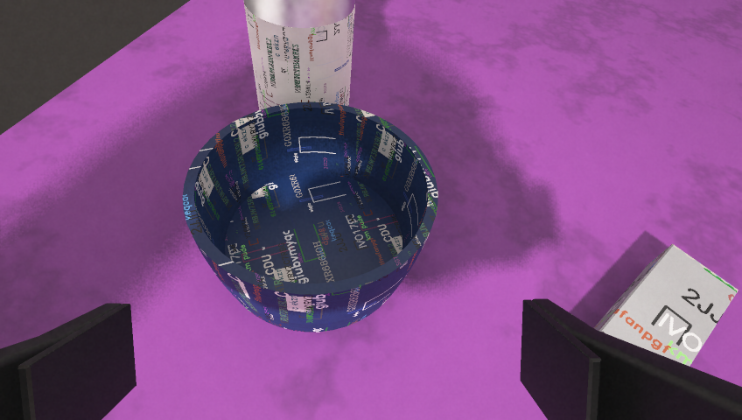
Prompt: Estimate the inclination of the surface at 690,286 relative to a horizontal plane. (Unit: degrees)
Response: 0°

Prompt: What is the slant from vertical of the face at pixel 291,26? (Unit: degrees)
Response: 2°

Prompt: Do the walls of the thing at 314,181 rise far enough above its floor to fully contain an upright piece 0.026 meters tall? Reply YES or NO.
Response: YES

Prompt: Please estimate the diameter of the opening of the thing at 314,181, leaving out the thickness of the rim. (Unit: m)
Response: 0.109 meters

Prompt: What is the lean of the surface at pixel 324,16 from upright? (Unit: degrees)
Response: 0°

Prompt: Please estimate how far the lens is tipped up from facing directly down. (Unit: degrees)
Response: 38°

